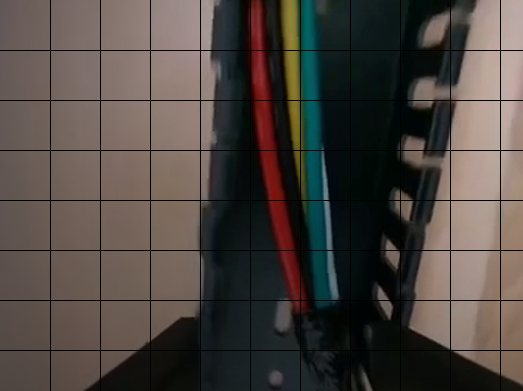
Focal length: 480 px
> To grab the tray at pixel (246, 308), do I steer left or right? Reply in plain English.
Left!
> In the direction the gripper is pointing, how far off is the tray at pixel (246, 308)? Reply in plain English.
The tray at pixel (246, 308): 43 mm.
